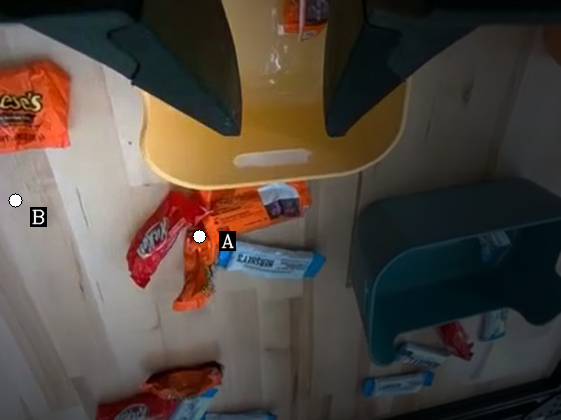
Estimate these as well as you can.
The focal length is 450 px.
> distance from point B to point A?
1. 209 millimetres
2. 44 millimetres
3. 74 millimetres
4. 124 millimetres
4. 124 millimetres
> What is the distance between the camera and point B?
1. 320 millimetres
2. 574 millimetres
1. 320 millimetres
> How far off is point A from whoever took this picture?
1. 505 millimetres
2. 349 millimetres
2. 349 millimetres
